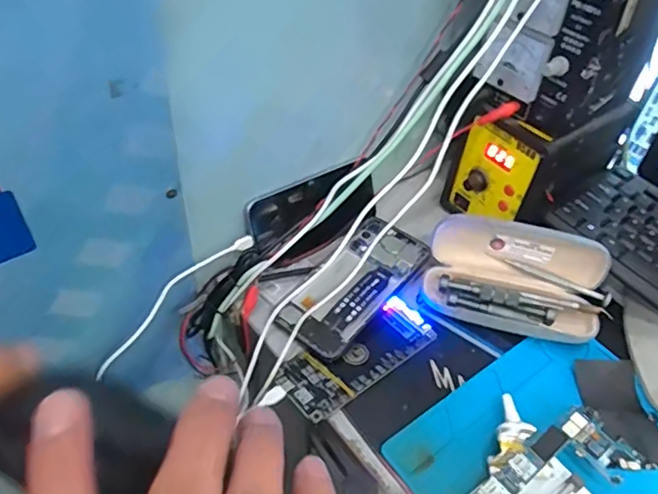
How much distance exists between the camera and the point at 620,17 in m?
0.443

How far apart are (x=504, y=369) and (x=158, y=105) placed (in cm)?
35.6

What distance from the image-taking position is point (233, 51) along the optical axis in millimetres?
430

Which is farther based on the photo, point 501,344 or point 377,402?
point 501,344

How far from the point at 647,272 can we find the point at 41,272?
20.20 inches

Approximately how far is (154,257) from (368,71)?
25.5 cm

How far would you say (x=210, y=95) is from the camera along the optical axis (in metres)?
0.437

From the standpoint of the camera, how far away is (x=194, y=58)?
0.406 m

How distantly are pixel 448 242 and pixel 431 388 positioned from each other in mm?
144

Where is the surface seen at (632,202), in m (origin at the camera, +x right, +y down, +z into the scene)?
(0.307, -0.045, 0.568)

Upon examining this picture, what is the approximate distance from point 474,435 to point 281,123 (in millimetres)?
309

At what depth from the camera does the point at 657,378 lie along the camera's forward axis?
0.479 meters

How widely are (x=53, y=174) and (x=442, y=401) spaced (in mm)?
341

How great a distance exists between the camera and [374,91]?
0.537m

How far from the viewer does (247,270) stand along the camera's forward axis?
503 millimetres

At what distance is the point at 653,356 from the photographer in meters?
0.493

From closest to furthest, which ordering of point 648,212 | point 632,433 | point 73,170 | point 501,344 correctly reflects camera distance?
point 73,170 < point 632,433 < point 501,344 < point 648,212

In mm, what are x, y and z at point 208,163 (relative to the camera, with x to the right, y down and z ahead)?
(-101, -70, 471)

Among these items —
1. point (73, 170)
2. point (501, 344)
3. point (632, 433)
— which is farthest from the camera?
point (501, 344)

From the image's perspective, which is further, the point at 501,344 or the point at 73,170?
the point at 501,344

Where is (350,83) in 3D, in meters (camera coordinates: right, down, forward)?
(0.019, -0.150, 0.518)

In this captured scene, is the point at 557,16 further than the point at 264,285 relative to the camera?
No

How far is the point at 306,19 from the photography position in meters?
0.456
